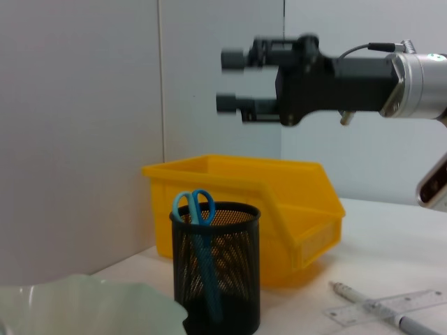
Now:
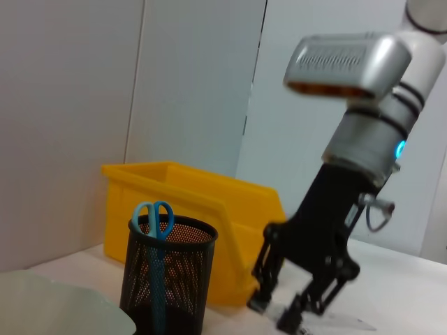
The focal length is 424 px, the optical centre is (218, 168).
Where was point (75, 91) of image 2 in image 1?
[102, 98]
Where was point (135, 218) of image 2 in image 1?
[175, 209]
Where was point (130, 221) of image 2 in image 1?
[171, 213]
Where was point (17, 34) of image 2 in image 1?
[36, 51]
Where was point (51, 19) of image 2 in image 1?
[67, 31]
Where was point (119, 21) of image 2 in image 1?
[134, 23]
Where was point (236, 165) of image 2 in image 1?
[279, 150]
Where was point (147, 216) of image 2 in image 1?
[187, 206]
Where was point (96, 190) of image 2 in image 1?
[140, 192]
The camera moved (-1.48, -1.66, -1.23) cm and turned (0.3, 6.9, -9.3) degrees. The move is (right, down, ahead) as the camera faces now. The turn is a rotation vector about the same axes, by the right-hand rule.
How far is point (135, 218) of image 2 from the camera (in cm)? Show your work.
Match in image 1: (175, 209)
Lens distortion: small
With the camera's turn undone = (175, 209) rotated by (-0.3, -6.9, 9.3) degrees = (116, 200)
Shift in x = 116 − 135 = -19 px
Pixels from centre = 116 − 218 = -102 px
Depth = (focal length × move right − pixels from centre × move ahead) / shift = (424 × (-1.48) − (-102) × (-1.23)) / (-19) = (-627.52 − 125.46) / (-19) = -752.98 / (-19) = 39.6 cm
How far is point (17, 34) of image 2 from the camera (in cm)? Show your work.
Match in image 1: (36, 51)
Lens distortion: small
With the camera's turn undone = (36, 51) rotated by (-0.3, -6.9, 9.3) degrees = (-4, 13)
Shift in x = -4 − 17 = -21 px
Pixels from centre = -4 − 218 = -222 px
Depth = (focal length × move right − pixels from centre × move ahead) / shift = (424 × (-1.48) − (-222) × (-1.23)) / (-21) = (-627.52 − 273.06) / (-21) = -900.58 / (-21) = 42.9 cm
